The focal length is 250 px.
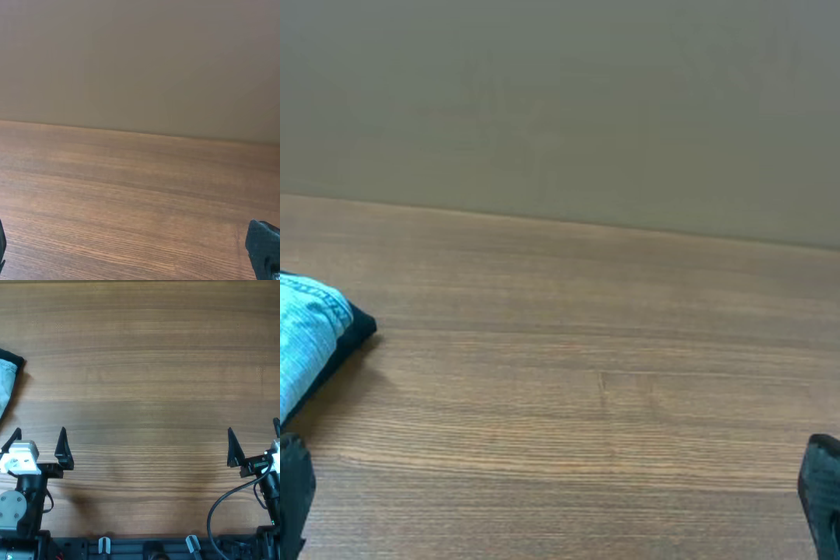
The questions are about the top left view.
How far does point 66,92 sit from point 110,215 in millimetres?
373

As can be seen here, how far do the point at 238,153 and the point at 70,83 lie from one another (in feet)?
1.388

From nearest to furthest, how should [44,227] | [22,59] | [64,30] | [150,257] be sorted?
[150,257], [44,227], [64,30], [22,59]

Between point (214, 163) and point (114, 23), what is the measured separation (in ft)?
1.167

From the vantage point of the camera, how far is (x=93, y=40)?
552 millimetres

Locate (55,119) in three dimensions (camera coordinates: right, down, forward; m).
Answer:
(-0.226, -0.055, 0.668)

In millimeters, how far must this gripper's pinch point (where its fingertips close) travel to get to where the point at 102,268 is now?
228

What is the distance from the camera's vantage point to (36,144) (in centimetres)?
56.5

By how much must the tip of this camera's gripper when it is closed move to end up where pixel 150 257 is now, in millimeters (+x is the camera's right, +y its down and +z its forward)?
(16, 108, 211)

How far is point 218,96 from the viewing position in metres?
0.563

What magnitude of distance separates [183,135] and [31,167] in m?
0.352

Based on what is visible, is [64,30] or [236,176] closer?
[236,176]

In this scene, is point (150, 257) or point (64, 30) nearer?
point (150, 257)

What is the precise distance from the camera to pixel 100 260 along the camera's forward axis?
29.8cm

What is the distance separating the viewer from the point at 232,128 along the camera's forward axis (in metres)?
0.592

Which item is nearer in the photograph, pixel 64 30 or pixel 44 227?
pixel 44 227

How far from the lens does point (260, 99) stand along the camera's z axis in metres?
0.548

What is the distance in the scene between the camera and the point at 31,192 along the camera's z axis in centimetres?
41.0

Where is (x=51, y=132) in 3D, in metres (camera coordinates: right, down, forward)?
(-0.223, -0.019, 0.629)

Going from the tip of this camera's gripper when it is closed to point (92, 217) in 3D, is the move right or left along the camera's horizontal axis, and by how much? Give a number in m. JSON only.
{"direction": "left", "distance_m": 0.066}

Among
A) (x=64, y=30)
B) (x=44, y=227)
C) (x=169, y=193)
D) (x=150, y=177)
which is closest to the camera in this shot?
(x=44, y=227)

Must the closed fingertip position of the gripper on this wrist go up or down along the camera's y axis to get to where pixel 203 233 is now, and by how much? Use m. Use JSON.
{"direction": "down", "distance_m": 0.092}

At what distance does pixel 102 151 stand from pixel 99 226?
0.221 meters

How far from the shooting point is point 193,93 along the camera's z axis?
57.0cm

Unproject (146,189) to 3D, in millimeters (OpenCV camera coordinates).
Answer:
(11, 83, 428)

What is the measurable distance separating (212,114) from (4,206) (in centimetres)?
45.6

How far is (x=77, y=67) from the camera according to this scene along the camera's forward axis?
590 millimetres
